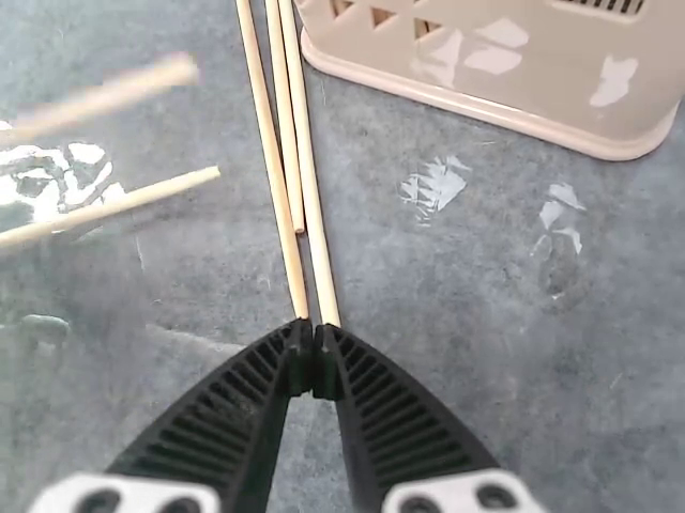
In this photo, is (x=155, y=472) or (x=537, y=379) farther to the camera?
(x=537, y=379)

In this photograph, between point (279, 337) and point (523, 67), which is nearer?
point (279, 337)

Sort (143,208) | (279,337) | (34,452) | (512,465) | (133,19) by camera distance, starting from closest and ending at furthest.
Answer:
(279,337), (512,465), (34,452), (143,208), (133,19)

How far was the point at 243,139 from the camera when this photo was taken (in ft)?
0.656

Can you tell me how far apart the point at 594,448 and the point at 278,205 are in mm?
131

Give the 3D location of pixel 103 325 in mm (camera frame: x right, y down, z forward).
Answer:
(-93, 26, 181)

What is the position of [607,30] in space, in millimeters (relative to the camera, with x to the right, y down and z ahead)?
(68, -61, 130)

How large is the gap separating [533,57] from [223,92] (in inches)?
5.01

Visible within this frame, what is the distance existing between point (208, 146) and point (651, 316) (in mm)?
175

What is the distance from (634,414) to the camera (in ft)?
0.477

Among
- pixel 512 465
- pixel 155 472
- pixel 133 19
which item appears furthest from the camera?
pixel 133 19

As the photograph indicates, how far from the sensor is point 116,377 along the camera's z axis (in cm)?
17.3

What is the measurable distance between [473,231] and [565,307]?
3.9cm

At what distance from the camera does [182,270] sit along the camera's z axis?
0.604ft

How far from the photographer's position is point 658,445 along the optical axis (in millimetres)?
142

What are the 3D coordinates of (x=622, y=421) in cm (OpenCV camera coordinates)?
(8.1, 4.9, 14.5)

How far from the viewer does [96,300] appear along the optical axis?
0.185 m

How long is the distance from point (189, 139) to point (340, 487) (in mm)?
148

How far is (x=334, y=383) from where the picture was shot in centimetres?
11.5

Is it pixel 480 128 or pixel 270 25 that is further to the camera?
pixel 270 25

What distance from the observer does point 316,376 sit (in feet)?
0.413

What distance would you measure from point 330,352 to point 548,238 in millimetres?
94

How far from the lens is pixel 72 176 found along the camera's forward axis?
0.206m
